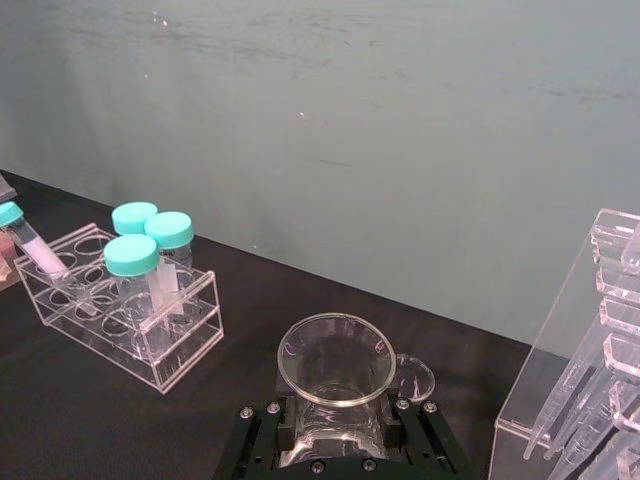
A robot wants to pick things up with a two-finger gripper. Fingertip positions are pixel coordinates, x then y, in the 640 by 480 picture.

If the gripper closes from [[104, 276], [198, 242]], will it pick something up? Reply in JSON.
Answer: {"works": true}

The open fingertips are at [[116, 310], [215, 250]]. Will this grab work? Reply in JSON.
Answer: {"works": true}

